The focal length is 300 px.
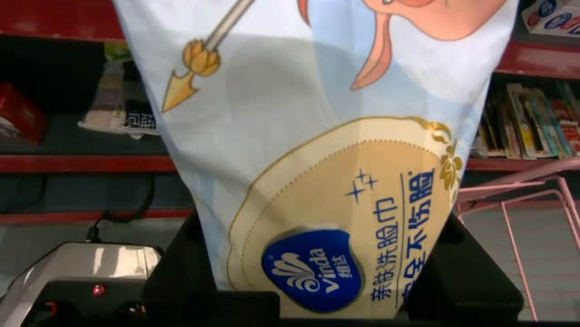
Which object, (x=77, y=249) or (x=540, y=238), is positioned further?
(x=540, y=238)

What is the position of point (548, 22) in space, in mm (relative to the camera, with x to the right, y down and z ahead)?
(331, -181, 377)

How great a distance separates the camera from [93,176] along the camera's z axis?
975mm

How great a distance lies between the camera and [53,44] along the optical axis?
0.668 m

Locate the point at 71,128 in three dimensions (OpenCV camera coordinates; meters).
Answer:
(-0.472, -0.077, 0.633)

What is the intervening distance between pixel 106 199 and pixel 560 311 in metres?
1.825

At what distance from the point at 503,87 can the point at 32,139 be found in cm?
121.9

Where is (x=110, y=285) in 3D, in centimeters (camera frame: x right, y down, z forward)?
(-50.9, 34.4, 83.3)

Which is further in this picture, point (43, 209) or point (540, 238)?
point (540, 238)

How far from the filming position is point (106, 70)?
662 millimetres

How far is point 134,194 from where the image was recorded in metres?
0.988

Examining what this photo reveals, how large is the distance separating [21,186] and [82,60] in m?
0.551

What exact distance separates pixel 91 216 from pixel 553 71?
1.200 metres

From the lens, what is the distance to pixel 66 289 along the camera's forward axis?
814mm

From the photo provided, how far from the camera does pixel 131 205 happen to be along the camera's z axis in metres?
0.980

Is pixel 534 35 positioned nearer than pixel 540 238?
Yes

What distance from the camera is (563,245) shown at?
4.256 ft

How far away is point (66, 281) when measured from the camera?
81.8cm

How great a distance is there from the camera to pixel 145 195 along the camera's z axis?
3.260 ft

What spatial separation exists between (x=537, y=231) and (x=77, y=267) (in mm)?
1755

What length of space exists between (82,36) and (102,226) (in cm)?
87.6

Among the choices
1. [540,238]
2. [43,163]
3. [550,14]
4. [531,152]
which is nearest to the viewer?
[550,14]

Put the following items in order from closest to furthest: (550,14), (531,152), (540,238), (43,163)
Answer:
(550,14)
(43,163)
(531,152)
(540,238)
